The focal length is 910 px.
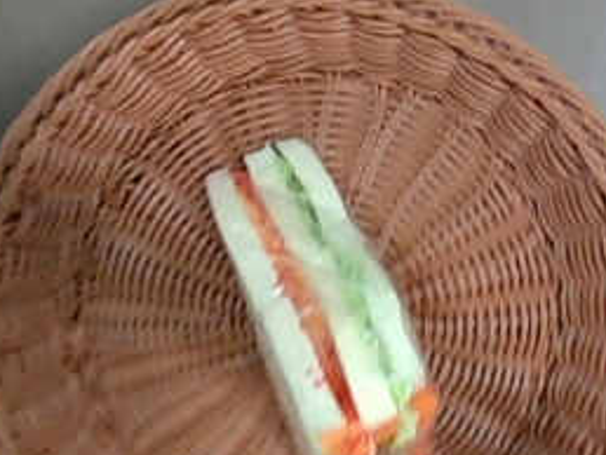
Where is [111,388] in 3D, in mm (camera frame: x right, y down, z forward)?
(-88, 74, 428)

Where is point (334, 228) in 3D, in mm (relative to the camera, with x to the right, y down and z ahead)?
(13, 0, 355)

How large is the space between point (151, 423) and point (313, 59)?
18.3 cm

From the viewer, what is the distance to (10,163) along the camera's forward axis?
14.65 inches

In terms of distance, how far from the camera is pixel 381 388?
0.992 ft

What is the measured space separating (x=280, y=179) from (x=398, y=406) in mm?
119

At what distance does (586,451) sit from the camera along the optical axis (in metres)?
0.382

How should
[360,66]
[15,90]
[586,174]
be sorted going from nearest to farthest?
1. [586,174]
2. [360,66]
3. [15,90]

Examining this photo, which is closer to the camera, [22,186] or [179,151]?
[22,186]

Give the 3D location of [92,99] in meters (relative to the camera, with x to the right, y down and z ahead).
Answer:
(-0.084, -0.052, 0.371)

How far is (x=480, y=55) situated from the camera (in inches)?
13.76

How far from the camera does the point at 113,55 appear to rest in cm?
35.9

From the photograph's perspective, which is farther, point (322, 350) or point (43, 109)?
point (43, 109)

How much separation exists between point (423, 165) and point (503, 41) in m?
0.071

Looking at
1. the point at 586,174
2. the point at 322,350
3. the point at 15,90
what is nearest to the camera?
the point at 322,350

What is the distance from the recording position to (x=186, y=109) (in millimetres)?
405

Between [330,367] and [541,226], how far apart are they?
0.461 ft

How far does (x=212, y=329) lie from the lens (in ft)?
1.365

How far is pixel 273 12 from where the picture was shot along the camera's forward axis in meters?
0.360

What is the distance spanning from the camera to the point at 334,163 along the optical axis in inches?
15.85

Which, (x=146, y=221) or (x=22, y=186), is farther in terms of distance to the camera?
(x=146, y=221)

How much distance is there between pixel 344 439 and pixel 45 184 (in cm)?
17.2

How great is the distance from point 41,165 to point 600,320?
0.793 feet
